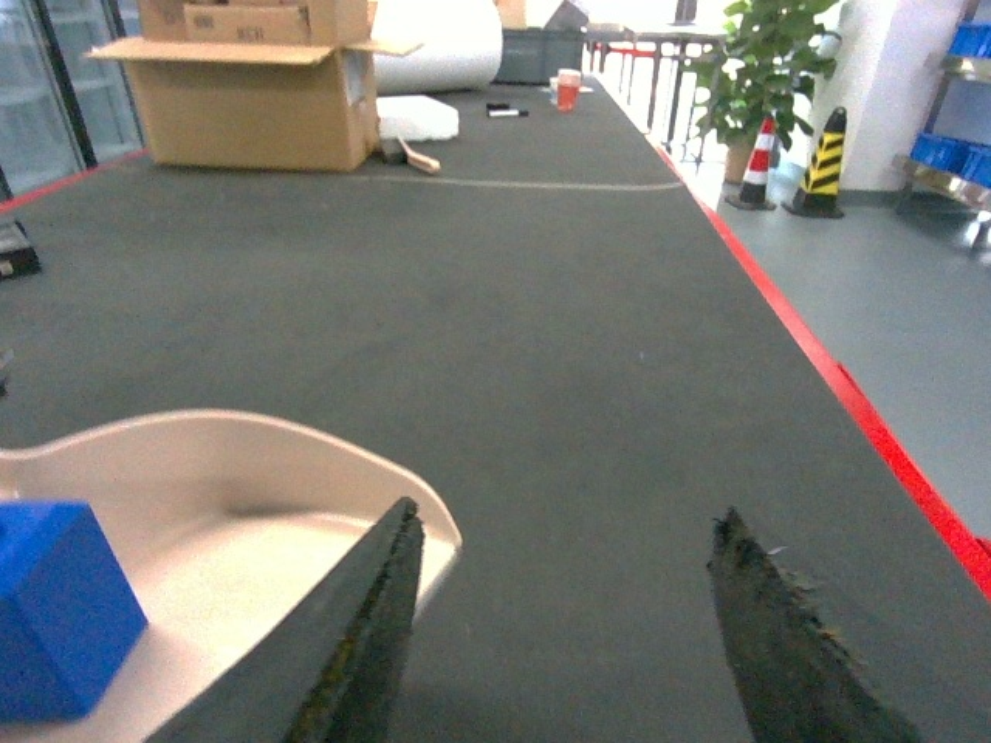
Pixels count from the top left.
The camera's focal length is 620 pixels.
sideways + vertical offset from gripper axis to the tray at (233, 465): Left 14.2 centimeters, down 11.1 centimeters
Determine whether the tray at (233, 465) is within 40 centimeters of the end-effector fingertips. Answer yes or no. Yes
